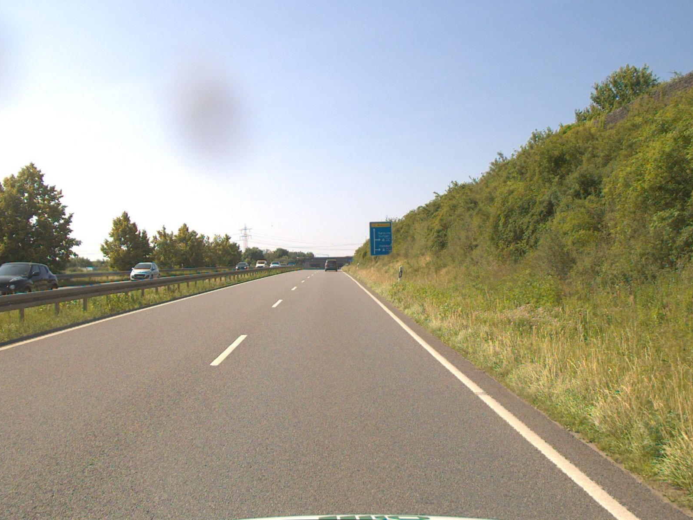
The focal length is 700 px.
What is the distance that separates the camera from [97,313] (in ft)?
60.4

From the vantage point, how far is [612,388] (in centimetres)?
704

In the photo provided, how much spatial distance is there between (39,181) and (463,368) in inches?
1831

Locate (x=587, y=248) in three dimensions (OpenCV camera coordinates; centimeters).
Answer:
(655, -28, 1911)

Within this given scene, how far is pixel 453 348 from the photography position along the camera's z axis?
40.7 ft

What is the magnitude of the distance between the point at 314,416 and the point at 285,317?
1146 cm

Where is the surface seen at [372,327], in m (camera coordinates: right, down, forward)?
(0.59, 1.46, 15.83)

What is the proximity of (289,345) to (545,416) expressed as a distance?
6.10 m

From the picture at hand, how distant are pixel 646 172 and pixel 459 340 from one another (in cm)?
563

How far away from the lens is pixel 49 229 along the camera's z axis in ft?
153

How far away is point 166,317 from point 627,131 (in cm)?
1438

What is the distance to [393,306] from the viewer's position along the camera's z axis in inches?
889

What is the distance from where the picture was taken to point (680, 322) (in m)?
11.9

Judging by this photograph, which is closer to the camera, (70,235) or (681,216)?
(681,216)

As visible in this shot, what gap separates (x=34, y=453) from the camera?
541cm

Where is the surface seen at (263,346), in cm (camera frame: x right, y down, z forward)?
(-144, 143, 1223)

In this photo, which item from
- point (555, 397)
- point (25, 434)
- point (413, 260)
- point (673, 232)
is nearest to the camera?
point (25, 434)

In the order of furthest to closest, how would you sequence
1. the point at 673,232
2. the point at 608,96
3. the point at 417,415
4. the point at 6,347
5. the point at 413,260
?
1. the point at 413,260
2. the point at 608,96
3. the point at 673,232
4. the point at 6,347
5. the point at 417,415

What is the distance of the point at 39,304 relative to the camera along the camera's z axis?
50.1 ft

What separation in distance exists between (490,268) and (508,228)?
315 centimetres

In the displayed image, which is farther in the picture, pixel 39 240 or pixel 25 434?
pixel 39 240

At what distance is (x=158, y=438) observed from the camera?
5.94 meters

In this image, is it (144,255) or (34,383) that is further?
(144,255)
